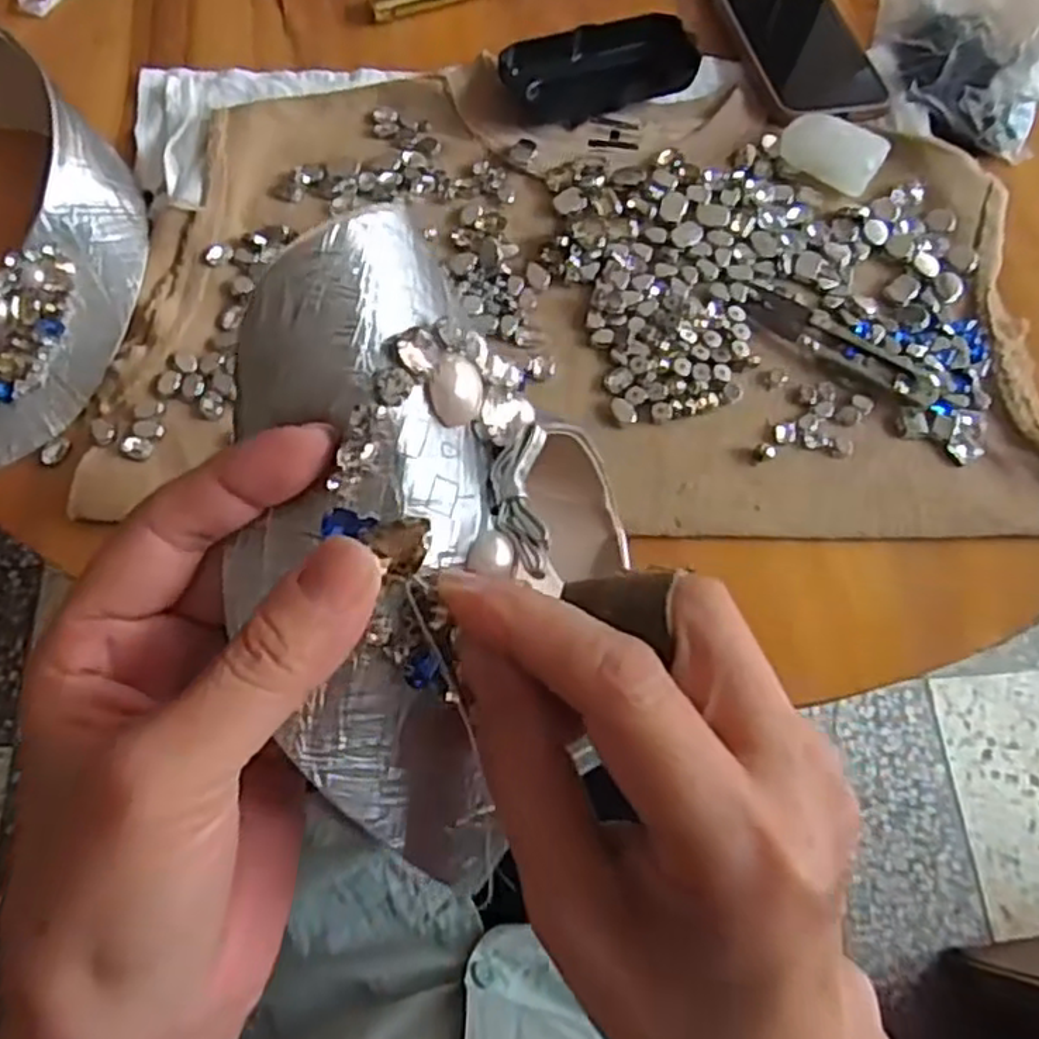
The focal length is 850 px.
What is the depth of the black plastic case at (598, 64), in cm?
48.9
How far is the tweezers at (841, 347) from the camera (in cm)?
42.3
